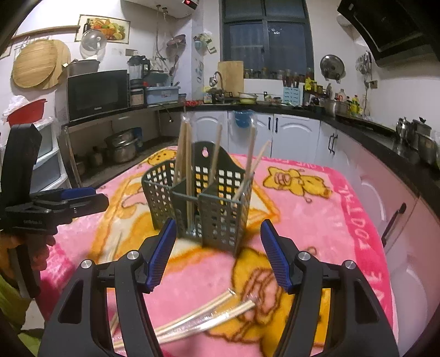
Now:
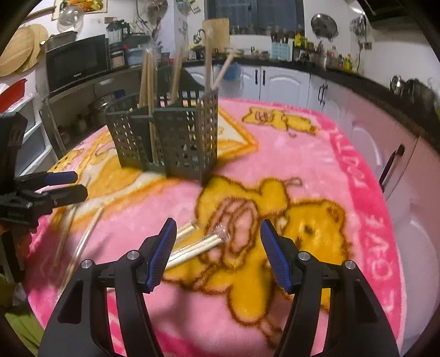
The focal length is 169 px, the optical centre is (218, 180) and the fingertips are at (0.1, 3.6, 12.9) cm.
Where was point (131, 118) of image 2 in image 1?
[172, 193]
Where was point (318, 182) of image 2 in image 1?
[329, 249]
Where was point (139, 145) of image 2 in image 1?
[177, 217]
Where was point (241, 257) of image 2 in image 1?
[269, 316]
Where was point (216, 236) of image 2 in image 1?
[250, 301]
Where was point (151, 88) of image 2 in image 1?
[189, 161]
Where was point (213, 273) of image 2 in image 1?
[249, 328]
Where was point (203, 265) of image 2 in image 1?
[241, 323]
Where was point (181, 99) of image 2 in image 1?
[217, 177]
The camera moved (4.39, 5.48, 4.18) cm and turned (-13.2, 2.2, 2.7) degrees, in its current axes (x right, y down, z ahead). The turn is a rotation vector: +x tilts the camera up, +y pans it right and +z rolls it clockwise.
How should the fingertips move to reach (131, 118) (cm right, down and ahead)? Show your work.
Match in image 1: (172, 193)
Lens distortion: too large to triangulate
Depth by eye ≈ 20.6 cm
Right of the camera ≈ -12.4 cm
Down from the camera ≈ -8.9 cm
Offset = (right, down, depth) - fingertips = (-12.4, -8.9, 20.6) - (0.1, 3.6, 12.9) = (-12.5, -12.5, 7.7) cm
Would closing now pinch that exact spot? no
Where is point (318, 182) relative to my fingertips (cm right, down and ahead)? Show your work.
Match in image 1: (329, 249)
Lens distortion: too large to triangulate
Depth by eye ≈ 23.0 cm
Right of the camera ≈ 15.6 cm
Down from the camera ≈ 0.3 cm
Offset = (right, down, depth) - fingertips = (15.6, 0.3, 23.0) - (0.1, 3.6, 12.9) = (15.5, -3.3, 10.1) cm
Would closing now pinch that exact spot? no
